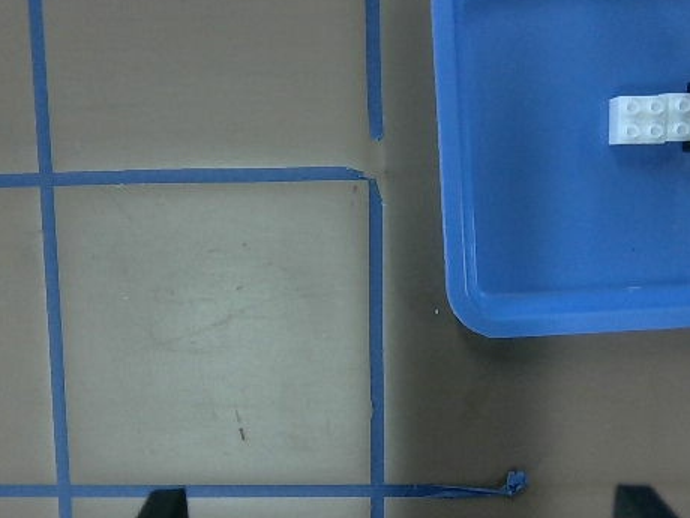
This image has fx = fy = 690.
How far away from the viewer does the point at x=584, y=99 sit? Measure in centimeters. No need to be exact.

Approximately 48 centimeters.

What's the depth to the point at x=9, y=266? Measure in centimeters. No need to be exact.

Its depth is about 52 centimeters.

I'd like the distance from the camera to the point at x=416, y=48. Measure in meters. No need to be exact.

Somewhere near 0.48 meters.

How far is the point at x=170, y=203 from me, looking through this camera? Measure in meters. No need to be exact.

It's about 0.51 meters away.

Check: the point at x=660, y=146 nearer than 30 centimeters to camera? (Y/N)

N

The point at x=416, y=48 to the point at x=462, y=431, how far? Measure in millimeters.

About 282 millimeters apart.

